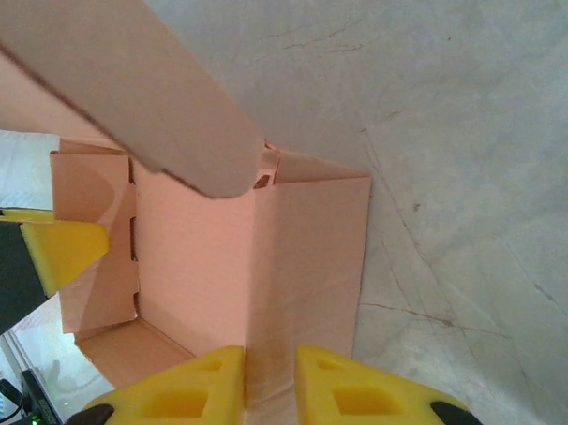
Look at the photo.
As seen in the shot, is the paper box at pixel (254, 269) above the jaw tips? Yes.
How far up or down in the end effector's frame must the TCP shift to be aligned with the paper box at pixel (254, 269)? For the arm to point straight at the paper box at pixel (254, 269), its up/down shift in the end effector's frame is 24 mm up.
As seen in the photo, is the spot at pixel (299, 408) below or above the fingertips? The spot at pixel (299, 408) appears below the fingertips in the photo.
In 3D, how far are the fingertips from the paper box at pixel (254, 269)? The fingertips are 25 mm from the paper box at pixel (254, 269).
